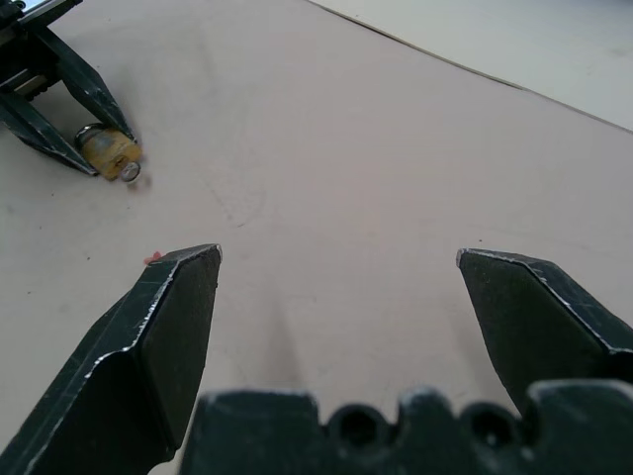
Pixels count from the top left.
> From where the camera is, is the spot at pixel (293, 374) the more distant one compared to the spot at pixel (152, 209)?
no
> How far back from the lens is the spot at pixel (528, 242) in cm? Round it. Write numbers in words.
sixteen centimetres
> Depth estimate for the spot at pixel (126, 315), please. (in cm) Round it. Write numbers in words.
six centimetres
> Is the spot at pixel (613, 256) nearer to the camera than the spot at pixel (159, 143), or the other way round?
the spot at pixel (613, 256)
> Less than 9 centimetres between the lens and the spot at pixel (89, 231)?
no
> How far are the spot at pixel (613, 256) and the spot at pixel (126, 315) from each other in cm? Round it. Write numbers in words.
eighteen centimetres
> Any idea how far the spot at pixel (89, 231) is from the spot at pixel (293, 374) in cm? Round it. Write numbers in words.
twelve centimetres
